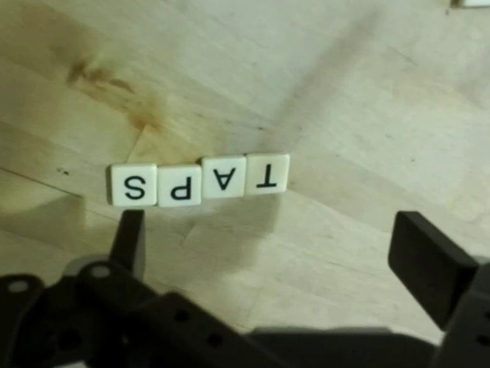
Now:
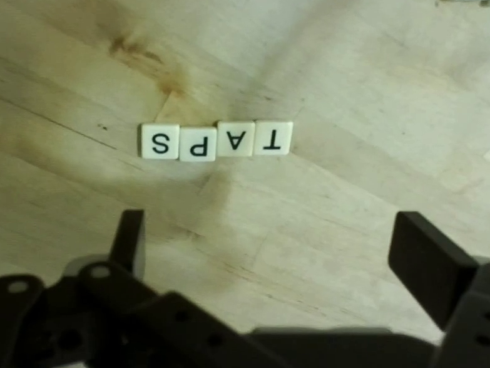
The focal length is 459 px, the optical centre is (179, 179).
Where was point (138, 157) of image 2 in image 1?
[109, 205]
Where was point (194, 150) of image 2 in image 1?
[175, 193]
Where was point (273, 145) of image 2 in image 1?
[267, 182]
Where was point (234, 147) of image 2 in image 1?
[222, 186]
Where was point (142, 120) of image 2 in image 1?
[111, 161]
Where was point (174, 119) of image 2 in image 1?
[150, 158]
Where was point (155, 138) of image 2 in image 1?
[128, 181]
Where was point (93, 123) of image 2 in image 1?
[51, 168]
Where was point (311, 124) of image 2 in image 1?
[310, 155]
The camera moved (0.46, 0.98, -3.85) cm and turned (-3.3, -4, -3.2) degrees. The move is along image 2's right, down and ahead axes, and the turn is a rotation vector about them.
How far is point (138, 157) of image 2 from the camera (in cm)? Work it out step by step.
In image 1: (109, 205)
Lens distortion: small
Corrected for the turn = (109, 205) rotated by (3.3, 4, 3.2) degrees = (141, 175)
Shift in y = 175 − 157 = 18 px
Pixels from centre = 175 − 179 = -4 px
Depth = (focal length × move down − pixels from centre × move ahead) / shift = (459 × 0.98 − (-4) × (-3.85)) / 18 = (449.82 − 15.4) / 18 = 434.42 / 18 = 24.1 cm
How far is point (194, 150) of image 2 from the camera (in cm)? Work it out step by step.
In image 1: (175, 193)
Lens distortion: small
Corrected for the turn = (175, 193) rotated by (3.3, 4, 3.2) degrees = (207, 167)
Shift in y = 167 − 150 = 17 px
Pixels from centre = 167 − 179 = -12 px
Depth = (focal length × move down − pixels from centre × move ahead) / shift = (459 × 0.98 − (-12) × (-3.85)) / 17 = (449.82 − 46.2) / 17 = 403.62 / 17 = 23.7 cm
